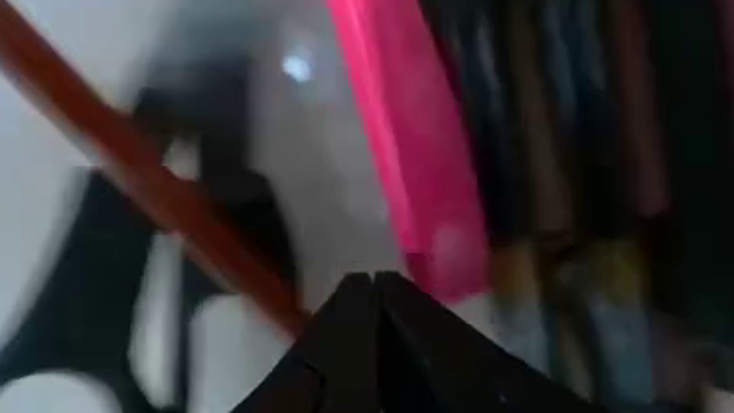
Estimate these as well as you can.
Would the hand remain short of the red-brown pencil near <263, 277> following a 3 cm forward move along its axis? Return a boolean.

False

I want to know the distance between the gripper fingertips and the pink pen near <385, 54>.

4.1 cm.

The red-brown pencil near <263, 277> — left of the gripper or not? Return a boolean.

True

